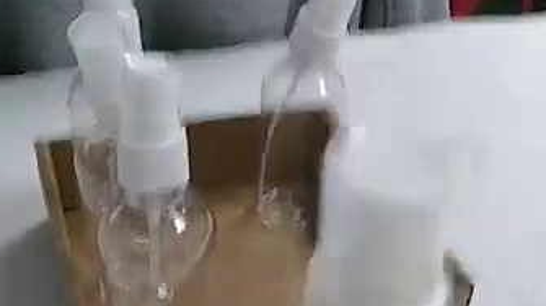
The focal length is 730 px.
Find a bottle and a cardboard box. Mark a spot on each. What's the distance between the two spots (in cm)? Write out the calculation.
Bottle: at (308, 82), depth ~ 34.1 cm
Cardboard box: at (258, 262), depth ~ 36.0 cm
Difference in the image plane ~ 8.9 cm
Depth difference = 36.0 - 34.1 = 1.9 cm
Straight-line distance = sqrt(difference in the image plane**2 + depth difference**2) = sqrt(8.9**2 + 1.9**2) = 9.1 cm
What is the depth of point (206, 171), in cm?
39.5
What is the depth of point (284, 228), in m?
0.379
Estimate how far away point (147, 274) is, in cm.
27.1
